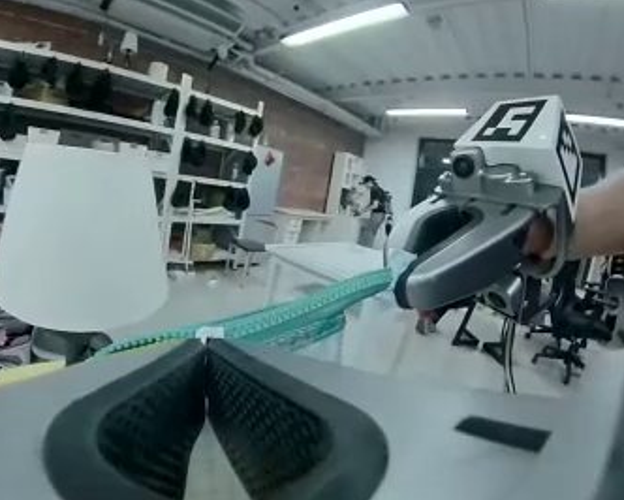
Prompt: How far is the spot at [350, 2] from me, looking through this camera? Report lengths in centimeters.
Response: roughly 223.7 cm

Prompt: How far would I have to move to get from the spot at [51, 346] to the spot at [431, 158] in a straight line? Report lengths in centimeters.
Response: roughly 670.8 cm

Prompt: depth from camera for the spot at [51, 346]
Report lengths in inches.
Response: roughly 39.5 in

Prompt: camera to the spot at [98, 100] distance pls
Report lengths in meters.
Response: roughly 1.672 m

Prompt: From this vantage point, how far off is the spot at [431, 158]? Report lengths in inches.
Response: roughly 236.1 in

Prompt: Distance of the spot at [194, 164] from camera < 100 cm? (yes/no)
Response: no

